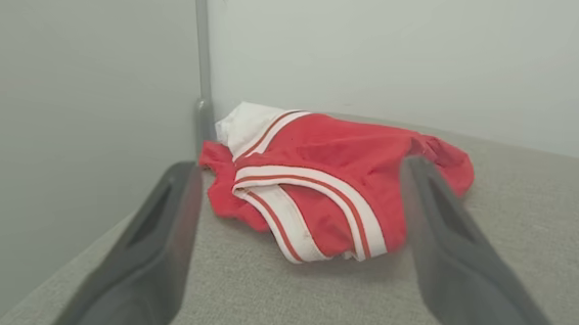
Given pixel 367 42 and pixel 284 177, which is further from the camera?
pixel 367 42

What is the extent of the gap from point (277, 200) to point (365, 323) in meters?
0.104

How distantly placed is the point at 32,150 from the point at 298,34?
1.396 feet

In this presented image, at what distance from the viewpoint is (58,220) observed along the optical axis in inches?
27.22

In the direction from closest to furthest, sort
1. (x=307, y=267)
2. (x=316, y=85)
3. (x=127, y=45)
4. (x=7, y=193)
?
(x=307, y=267) → (x=7, y=193) → (x=127, y=45) → (x=316, y=85)

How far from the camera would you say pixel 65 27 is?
0.631 m

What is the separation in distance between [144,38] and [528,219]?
1.947 ft

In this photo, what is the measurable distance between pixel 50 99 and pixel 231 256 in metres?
0.401

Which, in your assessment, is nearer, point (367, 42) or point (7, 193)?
point (7, 193)

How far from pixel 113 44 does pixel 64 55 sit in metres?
0.080

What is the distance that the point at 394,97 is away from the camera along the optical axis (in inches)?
30.79

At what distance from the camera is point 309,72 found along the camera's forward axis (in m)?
0.832

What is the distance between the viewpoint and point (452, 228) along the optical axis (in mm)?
84

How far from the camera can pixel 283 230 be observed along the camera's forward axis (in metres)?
0.334

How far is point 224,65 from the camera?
0.904 meters

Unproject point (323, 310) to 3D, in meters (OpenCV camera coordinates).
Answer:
(0.021, 0.091, 0.312)

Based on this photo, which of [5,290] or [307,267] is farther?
[5,290]

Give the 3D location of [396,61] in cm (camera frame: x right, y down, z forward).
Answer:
(16.4, -15.6, 75.8)

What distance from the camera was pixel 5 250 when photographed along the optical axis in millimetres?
629

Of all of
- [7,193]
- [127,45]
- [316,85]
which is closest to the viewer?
[7,193]

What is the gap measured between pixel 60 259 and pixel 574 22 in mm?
763

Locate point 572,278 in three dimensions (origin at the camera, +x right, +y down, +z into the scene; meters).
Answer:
(0.191, 0.079, 0.327)

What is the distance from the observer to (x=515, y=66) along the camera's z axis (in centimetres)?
68.2
